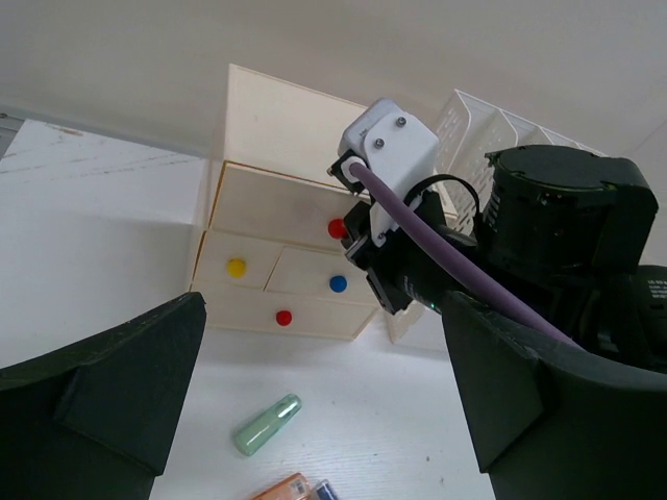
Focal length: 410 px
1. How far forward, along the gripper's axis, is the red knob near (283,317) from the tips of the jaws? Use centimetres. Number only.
16.5
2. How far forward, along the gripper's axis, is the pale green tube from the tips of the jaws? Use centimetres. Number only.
3.8
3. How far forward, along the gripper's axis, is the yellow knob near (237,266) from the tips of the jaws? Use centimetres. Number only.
16.2
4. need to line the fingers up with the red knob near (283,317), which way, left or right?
left
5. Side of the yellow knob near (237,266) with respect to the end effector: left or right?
left
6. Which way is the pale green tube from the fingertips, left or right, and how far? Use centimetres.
7.6 to the left
